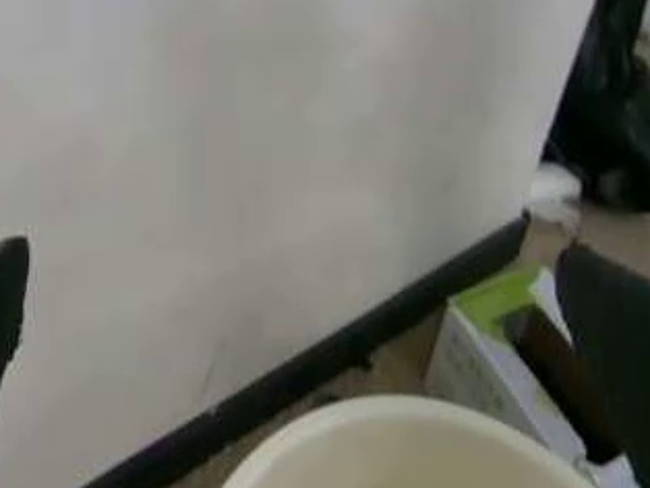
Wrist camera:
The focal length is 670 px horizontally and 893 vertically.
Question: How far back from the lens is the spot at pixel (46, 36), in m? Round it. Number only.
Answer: 0.36

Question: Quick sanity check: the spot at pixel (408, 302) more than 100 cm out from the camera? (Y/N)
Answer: N

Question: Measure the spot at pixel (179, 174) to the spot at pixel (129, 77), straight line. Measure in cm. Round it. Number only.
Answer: 8

